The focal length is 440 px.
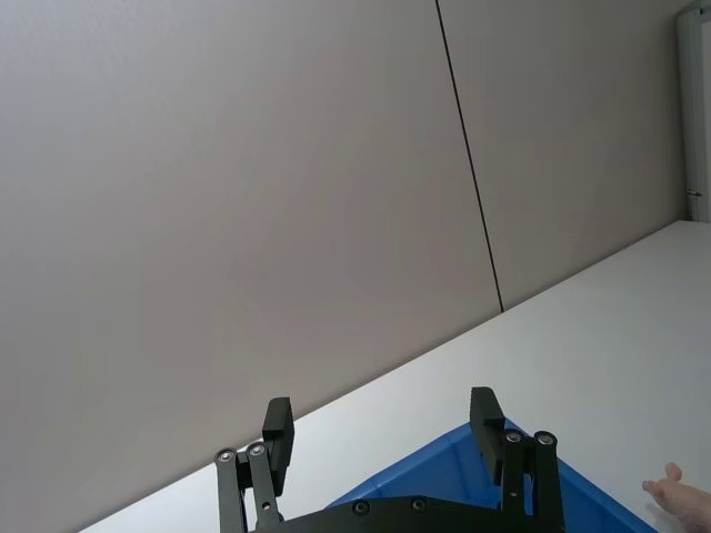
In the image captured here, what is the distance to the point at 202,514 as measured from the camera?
457 millimetres

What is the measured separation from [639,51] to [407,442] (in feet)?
2.312

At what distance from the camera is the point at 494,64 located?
0.606 m

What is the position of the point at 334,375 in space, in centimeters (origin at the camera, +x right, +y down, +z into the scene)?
(-3.0, 15.5, 58.9)

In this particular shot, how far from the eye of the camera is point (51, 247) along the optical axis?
1.430 feet

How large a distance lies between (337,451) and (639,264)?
21.93 inches

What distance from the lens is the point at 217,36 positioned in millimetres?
468

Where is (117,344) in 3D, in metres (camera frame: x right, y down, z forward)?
(-0.262, 0.092, 0.474)

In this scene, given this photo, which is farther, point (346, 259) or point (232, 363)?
point (346, 259)

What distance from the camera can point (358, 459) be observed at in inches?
18.65

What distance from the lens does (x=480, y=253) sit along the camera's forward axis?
2.140 feet

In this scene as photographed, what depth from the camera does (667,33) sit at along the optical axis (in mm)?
714

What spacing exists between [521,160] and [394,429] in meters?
0.425

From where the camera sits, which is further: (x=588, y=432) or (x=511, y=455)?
(x=588, y=432)

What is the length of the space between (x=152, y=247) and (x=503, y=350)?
1.485 feet

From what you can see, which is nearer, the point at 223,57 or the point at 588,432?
the point at 588,432

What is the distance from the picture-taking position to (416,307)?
623 mm

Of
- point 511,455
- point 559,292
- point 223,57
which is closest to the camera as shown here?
point 511,455

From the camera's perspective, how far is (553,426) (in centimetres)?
44.4

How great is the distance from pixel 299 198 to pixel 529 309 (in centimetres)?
38.4

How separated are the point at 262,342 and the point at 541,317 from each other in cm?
39.5

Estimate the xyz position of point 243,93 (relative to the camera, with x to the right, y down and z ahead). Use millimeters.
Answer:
(-127, -186, 487)

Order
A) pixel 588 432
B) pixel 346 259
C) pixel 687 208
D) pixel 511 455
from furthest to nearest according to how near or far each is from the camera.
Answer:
pixel 687 208
pixel 346 259
pixel 588 432
pixel 511 455
